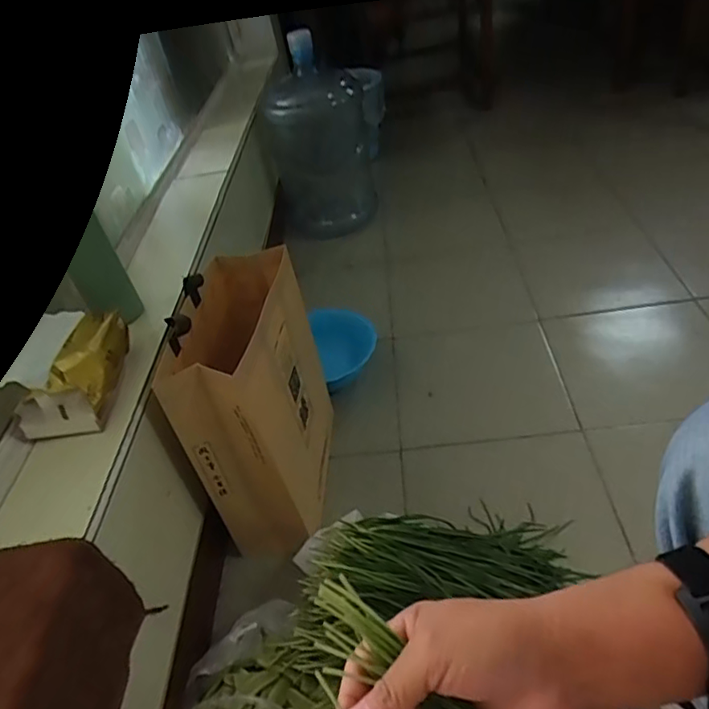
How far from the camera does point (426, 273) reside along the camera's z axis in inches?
53.50

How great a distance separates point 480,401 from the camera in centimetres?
114.8

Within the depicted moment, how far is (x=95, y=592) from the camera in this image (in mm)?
545

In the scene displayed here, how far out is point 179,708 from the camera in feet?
2.264

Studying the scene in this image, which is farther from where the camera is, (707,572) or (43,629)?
(43,629)

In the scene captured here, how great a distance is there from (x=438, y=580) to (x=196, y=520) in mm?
340

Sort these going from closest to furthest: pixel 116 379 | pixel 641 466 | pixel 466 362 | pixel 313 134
pixel 116 379, pixel 641 466, pixel 466 362, pixel 313 134

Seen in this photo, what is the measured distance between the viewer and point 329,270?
1.463m

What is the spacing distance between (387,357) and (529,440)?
32.9cm

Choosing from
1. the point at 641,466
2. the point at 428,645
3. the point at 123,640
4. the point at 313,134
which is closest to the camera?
the point at 428,645

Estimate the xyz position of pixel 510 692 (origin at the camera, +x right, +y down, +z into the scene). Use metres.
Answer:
(0.073, 0.158, 0.274)

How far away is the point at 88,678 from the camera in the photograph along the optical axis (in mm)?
506

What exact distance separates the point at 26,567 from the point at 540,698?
0.461 meters

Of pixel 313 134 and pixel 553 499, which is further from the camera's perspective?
pixel 313 134

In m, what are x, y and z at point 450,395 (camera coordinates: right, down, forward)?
(0.186, 0.080, 1.140)

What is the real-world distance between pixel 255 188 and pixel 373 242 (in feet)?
1.040

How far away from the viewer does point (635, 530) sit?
0.813m

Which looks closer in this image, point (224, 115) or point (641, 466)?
point (641, 466)

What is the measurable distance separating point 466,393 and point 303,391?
0.385 metres

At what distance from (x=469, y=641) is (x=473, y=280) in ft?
3.596

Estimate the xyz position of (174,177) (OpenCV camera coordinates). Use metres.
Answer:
(-0.374, -0.367, 1.217)

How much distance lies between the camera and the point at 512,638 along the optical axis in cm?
28.1

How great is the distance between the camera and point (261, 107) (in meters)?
1.504
